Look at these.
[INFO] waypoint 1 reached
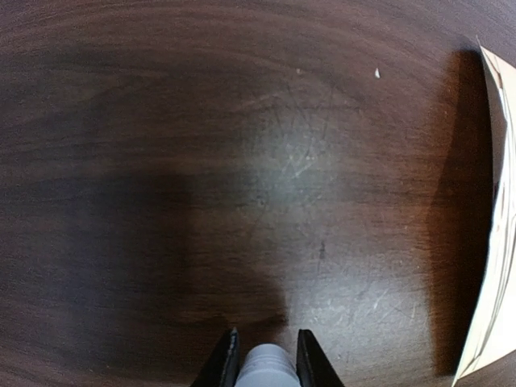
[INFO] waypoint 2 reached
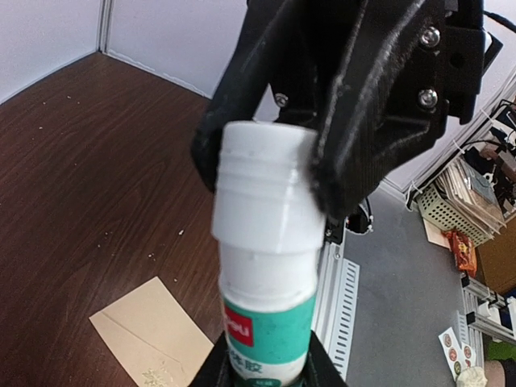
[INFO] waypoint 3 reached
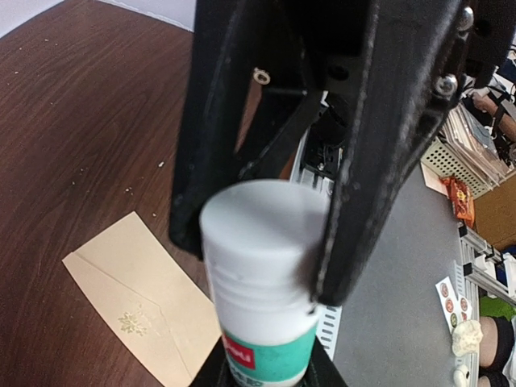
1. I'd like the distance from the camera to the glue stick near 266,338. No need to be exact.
0.05m
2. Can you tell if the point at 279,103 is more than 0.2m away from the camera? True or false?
False
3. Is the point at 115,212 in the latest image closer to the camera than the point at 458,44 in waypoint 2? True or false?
False
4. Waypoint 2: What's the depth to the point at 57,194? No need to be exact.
0.34m
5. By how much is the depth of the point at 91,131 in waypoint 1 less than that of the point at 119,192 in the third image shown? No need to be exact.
0.22m
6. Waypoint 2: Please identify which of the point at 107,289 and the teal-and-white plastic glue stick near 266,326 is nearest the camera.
The teal-and-white plastic glue stick near 266,326
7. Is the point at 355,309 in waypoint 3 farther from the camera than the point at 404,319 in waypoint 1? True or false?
True
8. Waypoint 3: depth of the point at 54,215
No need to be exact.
0.26m
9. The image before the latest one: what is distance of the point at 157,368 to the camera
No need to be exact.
0.26m
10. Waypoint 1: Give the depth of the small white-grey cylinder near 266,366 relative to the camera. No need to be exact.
0.08m
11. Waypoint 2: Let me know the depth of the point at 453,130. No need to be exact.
0.56m
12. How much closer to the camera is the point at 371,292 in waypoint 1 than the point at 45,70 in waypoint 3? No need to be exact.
0.22m
